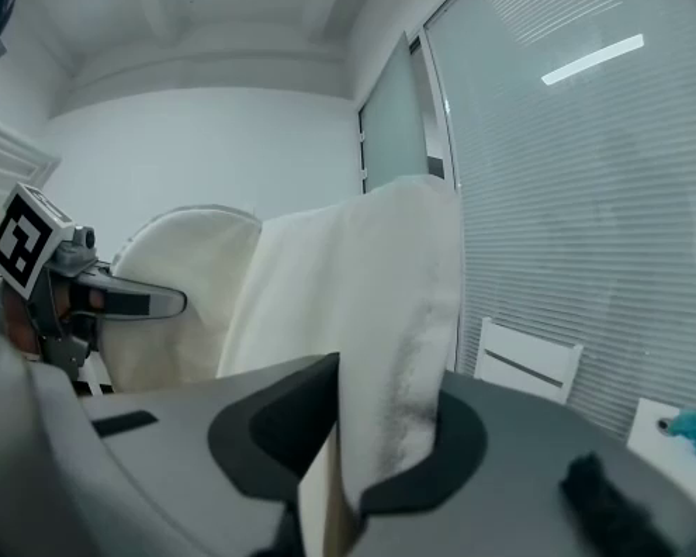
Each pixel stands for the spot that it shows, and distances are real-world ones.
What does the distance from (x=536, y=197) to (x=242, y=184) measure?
1733mm

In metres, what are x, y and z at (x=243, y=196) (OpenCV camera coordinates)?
(-0.793, -0.607, 1.433)

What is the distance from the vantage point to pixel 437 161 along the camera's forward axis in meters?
0.815

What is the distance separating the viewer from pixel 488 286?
0.735 metres

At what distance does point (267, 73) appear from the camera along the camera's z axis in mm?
1393

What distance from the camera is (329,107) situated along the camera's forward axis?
4.873 ft

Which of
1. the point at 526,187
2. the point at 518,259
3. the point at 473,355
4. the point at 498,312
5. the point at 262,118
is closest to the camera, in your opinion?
the point at 526,187

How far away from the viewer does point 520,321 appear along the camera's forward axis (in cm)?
61.3

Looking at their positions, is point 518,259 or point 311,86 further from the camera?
point 311,86

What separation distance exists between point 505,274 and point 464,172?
17.55 inches

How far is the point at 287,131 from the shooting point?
1432mm

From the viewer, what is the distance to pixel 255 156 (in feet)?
4.600

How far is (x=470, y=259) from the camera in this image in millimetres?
805

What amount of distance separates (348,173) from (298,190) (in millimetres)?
440

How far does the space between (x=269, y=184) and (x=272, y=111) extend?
645mm

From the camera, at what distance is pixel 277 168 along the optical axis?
4.812 ft

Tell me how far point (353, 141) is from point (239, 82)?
1248 millimetres

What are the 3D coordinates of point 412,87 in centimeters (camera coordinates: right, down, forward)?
(32.1, -91.9, 76.8)

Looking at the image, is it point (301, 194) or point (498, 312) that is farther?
point (301, 194)

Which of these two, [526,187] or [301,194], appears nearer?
[526,187]

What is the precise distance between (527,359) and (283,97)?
7.383 ft

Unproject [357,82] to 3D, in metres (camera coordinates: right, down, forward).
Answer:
(0.087, -1.718, 1.409)

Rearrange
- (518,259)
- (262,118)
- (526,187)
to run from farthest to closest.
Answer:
(262,118) > (518,259) > (526,187)
